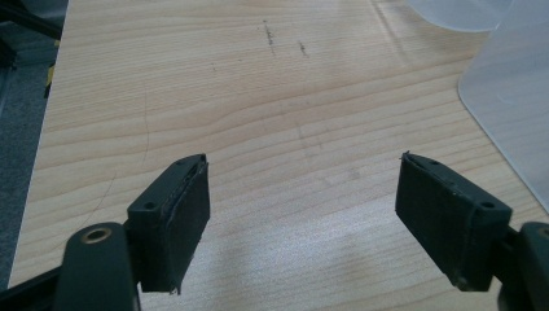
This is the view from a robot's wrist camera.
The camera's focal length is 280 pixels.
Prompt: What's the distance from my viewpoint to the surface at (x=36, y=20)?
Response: It's about 85.8 cm away.

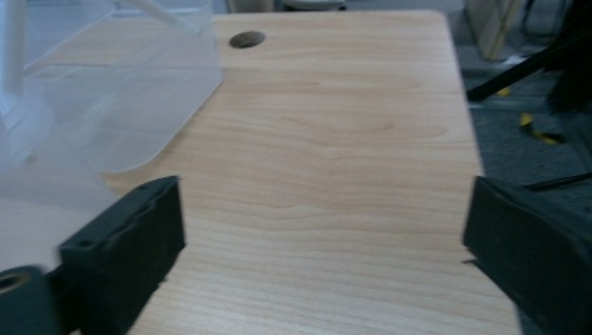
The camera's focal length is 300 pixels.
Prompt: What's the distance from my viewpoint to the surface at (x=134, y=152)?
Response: It's about 24.0 cm away.

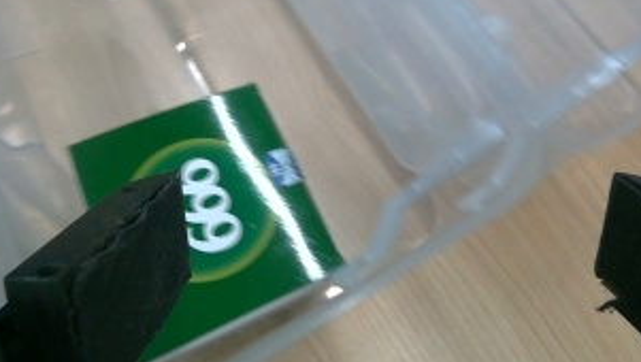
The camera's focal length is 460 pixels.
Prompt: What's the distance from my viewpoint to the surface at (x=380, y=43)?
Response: It's about 31.1 cm away.

